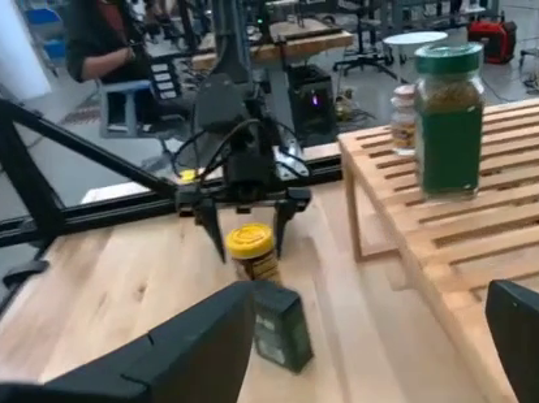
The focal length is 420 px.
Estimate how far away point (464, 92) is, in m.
0.284
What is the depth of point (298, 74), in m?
2.816
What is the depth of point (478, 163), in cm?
31.0
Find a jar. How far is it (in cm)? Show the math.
Position in the image: (449, 86)
Endpoints: (418, 120), (482, 120)
Size in pixels = 482 - 418 = 64 px
True size: about 4.4 cm
Depth = focal length * true size / size in pixels = 420 * 4.4 / 64 = 28.9 cm
